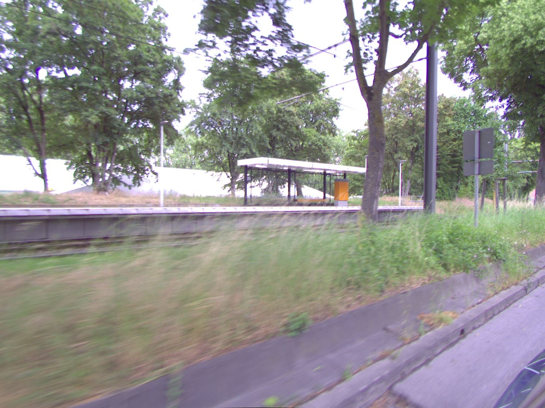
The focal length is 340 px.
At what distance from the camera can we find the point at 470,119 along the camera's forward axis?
4028 cm

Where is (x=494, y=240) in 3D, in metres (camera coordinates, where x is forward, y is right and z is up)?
(6.45, 4.14, -0.66)

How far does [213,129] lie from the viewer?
23.9 m

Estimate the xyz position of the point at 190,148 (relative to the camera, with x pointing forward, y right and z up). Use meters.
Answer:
(23.93, -5.88, 3.83)

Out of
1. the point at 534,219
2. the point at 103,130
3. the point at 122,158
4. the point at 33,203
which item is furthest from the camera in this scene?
the point at 122,158

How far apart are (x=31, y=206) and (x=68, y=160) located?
1267 centimetres

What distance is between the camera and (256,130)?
21647 millimetres

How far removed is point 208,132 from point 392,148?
20.7m

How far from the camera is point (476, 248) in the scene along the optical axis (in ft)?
19.3

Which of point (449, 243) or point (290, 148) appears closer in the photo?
point (449, 243)

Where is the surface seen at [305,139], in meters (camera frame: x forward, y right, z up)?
(28.33, 2.76, 5.17)

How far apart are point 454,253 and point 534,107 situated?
1636 centimetres

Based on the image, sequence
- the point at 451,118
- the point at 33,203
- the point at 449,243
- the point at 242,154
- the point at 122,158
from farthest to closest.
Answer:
the point at 451,118 > the point at 242,154 > the point at 122,158 > the point at 33,203 > the point at 449,243

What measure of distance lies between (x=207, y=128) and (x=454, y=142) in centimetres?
3002

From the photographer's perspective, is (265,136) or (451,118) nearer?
(265,136)

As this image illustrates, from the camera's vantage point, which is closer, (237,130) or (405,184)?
(237,130)

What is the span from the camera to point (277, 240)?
4.86 m

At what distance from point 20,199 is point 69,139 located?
6956 mm

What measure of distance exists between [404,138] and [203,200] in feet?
74.3

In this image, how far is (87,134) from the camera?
16.3 meters

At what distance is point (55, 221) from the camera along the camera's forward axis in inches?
480

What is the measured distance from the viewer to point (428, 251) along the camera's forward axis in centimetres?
543

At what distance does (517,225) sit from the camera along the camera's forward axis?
9.24m
